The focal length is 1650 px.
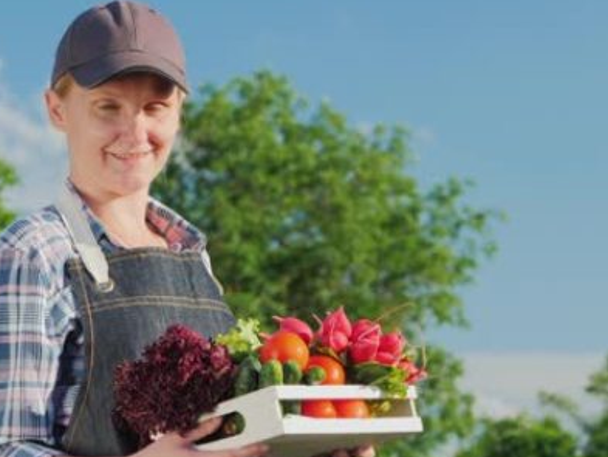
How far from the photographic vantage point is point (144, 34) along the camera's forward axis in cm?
317

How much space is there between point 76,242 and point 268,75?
27.7 metres

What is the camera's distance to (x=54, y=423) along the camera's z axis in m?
3.06

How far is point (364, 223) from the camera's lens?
97.4 feet

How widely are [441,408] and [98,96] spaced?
26811 millimetres

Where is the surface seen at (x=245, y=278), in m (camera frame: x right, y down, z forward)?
(-1.02, 0.86, 28.76)

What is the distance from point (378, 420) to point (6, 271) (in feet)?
2.44

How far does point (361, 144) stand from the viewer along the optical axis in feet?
99.7

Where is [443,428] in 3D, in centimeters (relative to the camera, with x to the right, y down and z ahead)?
(250, 358, 2966)

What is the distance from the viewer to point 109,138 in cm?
319

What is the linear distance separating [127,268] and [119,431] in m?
0.34

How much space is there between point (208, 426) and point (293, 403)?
16cm

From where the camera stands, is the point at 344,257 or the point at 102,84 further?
the point at 344,257

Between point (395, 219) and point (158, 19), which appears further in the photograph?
point (395, 219)

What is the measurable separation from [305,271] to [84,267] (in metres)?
26.5

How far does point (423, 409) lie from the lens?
28692mm

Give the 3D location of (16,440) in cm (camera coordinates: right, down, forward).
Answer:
(-52, 39, 300)

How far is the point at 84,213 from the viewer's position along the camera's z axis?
3270mm

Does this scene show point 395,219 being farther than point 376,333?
Yes

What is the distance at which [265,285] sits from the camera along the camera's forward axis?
2880 cm

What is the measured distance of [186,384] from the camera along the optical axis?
115 inches
